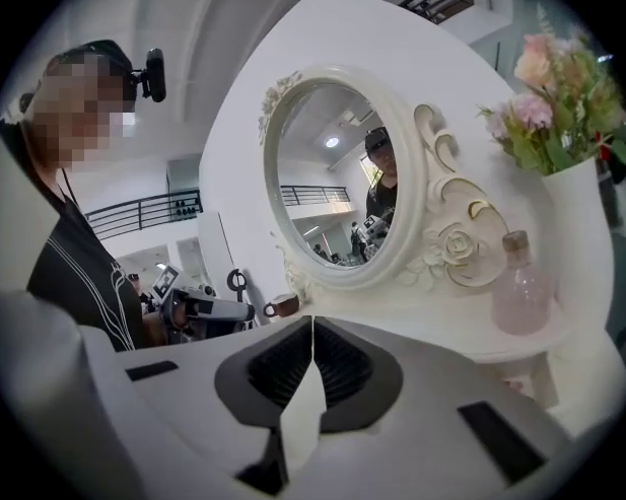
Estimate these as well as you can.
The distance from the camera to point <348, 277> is 37.6 cm.
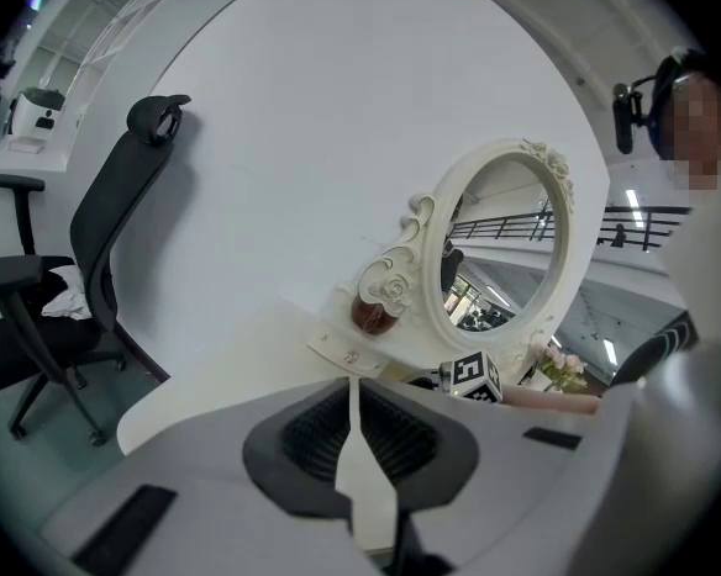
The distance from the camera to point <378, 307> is 33.5 cm.
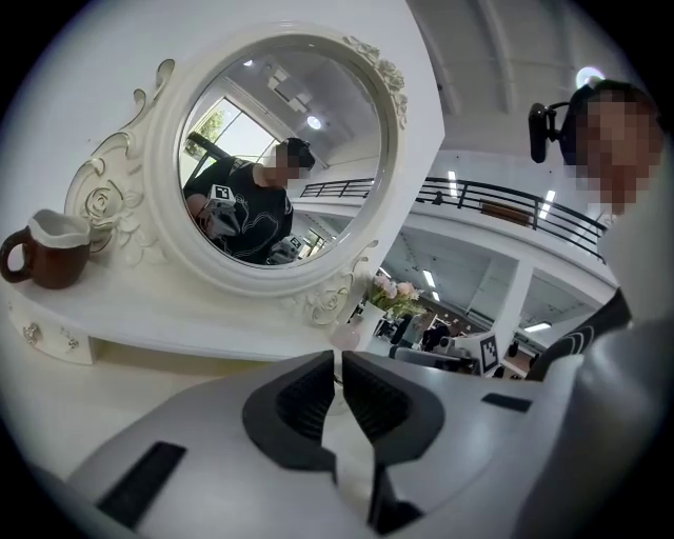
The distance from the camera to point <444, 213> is 224.6 cm.
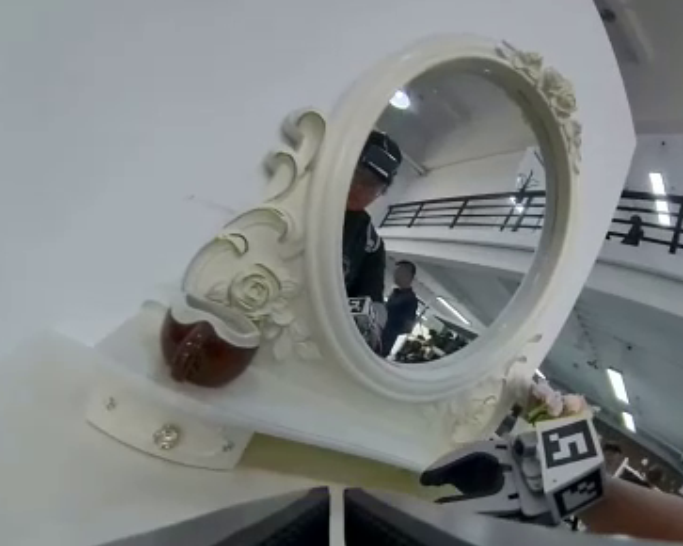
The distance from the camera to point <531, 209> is 379.6 cm.
